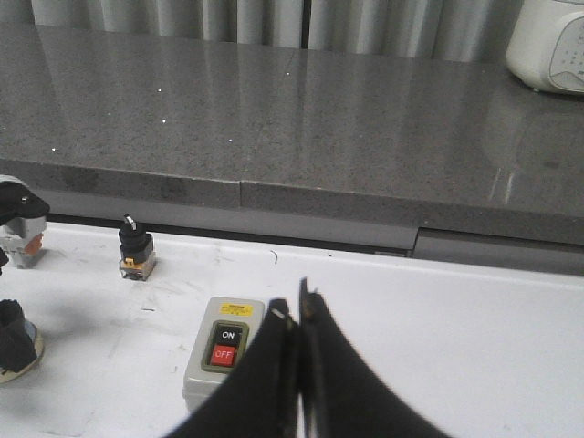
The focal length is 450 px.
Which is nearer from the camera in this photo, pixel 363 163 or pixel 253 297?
pixel 253 297

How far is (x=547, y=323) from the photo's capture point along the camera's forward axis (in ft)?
1.64

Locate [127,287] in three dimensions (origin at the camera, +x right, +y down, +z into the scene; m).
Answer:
(-0.183, 0.090, 0.510)

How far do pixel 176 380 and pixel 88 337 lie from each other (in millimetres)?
106

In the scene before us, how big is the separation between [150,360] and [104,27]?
0.94 m

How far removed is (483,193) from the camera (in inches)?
21.18

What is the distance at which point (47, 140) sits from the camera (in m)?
0.59

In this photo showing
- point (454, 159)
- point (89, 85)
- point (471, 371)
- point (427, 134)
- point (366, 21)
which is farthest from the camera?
point (366, 21)

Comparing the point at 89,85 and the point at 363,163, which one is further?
the point at 89,85

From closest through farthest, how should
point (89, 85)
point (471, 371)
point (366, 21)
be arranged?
1. point (471, 371)
2. point (89, 85)
3. point (366, 21)

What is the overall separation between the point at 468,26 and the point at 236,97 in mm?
597

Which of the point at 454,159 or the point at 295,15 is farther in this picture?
the point at 295,15

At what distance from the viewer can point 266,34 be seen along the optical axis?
42.62 inches

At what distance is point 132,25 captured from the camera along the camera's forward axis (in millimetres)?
1098

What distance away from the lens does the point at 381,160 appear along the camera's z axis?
0.60 meters

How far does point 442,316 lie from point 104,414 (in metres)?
0.35

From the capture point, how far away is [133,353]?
437 mm

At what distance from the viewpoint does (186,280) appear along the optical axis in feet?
1.72

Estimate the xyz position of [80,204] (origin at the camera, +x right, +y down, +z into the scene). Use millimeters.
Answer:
(-271, -5, 589)

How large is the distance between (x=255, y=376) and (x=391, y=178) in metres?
0.51

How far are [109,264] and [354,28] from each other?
780 millimetres

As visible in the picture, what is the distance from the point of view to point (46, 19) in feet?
3.59

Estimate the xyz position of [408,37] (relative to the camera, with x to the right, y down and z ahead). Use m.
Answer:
(0.274, -0.393, 1.042)
